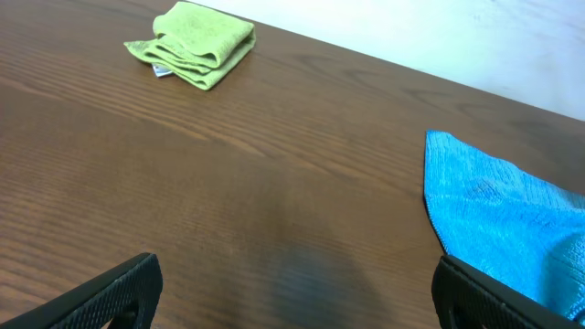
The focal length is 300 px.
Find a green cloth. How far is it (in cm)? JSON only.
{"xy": [204, 41], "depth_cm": 38.9}
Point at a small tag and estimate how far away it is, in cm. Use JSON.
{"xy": [161, 71], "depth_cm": 36.6}
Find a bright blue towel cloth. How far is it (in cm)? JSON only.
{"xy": [508, 219], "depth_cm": 33.7}
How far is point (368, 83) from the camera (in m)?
0.491
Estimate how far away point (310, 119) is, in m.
0.384
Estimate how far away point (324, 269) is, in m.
0.246
